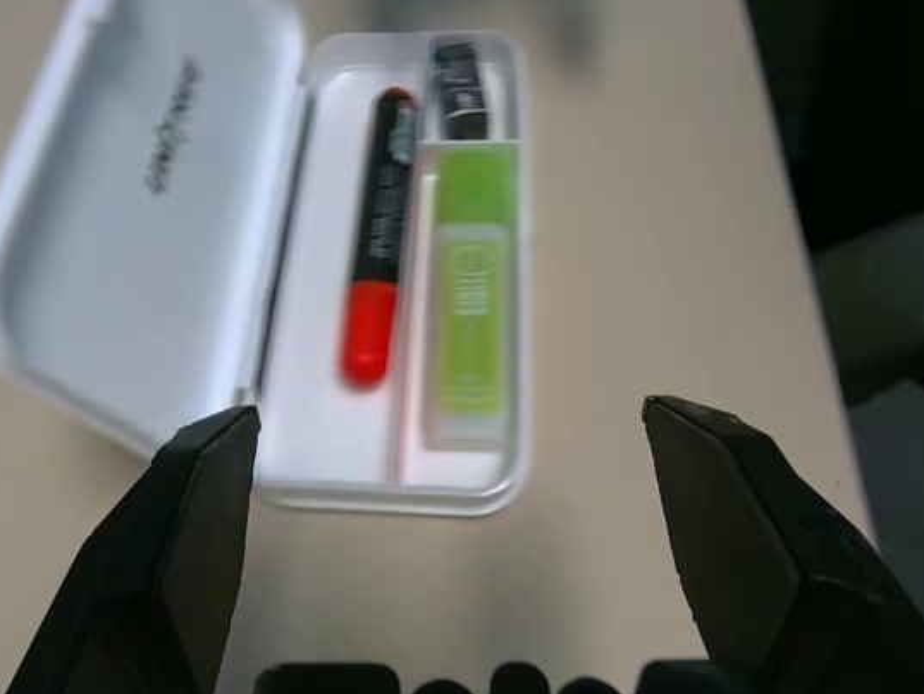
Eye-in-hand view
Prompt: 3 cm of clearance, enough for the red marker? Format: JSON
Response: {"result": true}

